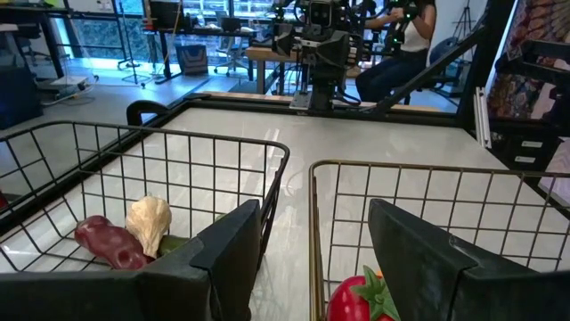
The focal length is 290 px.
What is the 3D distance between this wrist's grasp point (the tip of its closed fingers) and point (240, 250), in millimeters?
41

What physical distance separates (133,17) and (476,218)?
194.78 inches

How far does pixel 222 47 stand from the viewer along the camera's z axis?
4456 millimetres

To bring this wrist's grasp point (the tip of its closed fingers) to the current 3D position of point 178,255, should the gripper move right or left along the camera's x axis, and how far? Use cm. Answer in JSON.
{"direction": "left", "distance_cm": 3.4}

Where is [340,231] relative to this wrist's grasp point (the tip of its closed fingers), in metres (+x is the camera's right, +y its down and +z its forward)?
(0.057, 0.067, 0.256)

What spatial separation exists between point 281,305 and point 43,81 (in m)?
4.826

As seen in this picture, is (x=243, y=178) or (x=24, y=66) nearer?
(x=243, y=178)

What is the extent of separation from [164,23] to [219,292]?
183.04 inches

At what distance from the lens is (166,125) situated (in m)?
0.665

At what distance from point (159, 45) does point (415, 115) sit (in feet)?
14.806

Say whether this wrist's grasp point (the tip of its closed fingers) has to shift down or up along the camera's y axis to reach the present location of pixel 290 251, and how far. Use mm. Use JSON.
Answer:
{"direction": "down", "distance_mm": 82}

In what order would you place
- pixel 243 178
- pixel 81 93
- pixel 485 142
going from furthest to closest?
pixel 81 93, pixel 485 142, pixel 243 178

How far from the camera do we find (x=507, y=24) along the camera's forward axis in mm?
614

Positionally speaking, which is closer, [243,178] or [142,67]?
[243,178]

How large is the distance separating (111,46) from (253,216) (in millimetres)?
5364

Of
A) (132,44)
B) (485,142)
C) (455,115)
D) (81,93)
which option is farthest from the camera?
(132,44)

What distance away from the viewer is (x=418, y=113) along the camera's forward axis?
778 millimetres

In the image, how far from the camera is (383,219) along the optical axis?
0.091 meters

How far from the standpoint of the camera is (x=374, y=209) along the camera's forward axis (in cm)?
9.9

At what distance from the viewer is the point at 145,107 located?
2.211 ft

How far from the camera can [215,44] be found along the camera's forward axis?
14.558 feet

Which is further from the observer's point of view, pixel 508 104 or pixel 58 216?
pixel 508 104

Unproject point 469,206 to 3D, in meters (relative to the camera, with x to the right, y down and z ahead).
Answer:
(0.271, 0.064, 0.426)

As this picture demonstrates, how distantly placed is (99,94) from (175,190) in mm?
4056

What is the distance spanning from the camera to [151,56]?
14.115 feet

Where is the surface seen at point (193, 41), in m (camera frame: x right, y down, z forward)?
(-1.444, -1.864, 4.394)

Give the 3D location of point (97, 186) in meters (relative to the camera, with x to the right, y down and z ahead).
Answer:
(-0.289, 0.036, 0.434)
